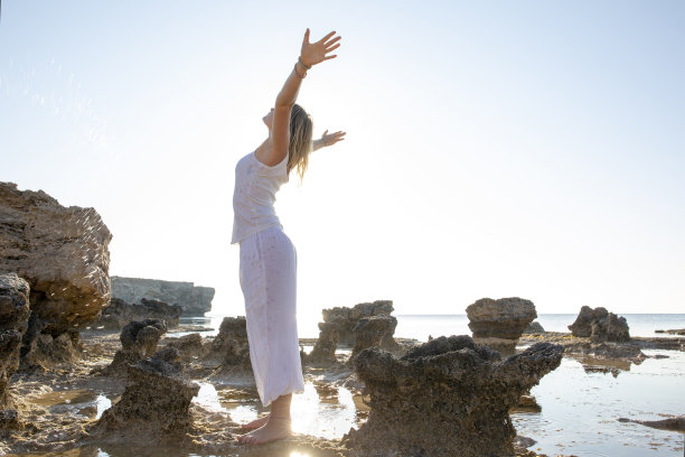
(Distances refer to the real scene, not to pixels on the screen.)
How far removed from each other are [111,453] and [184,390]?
604mm

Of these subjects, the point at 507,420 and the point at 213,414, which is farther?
the point at 213,414

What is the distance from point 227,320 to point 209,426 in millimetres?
5332

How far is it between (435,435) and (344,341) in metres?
14.9

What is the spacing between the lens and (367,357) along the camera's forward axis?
3.40 m

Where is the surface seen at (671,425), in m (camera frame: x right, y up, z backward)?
(2.93, -1.75, -4.34)

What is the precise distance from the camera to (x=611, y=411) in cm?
515

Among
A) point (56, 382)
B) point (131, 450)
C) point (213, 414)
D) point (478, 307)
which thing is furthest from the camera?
point (478, 307)

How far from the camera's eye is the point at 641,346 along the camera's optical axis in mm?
17562

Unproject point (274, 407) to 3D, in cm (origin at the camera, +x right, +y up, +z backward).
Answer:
(-47, -124, -337)

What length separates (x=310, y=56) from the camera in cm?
304

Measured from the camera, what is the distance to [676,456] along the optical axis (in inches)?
130

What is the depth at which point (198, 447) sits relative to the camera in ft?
10.4

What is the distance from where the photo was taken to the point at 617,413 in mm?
5035

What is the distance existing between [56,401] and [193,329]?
24.8 metres

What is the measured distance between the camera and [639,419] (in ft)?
15.5

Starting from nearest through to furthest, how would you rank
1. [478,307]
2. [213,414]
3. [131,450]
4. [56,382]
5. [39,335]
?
[131,450] < [213,414] < [56,382] < [39,335] < [478,307]

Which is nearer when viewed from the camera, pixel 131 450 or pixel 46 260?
pixel 131 450

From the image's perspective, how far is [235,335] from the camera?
8422mm

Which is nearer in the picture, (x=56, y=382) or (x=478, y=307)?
(x=56, y=382)

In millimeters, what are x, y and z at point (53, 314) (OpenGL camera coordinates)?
(-4142, -1226, -6965)

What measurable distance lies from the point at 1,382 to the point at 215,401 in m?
2.29

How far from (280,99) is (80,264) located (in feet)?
16.9
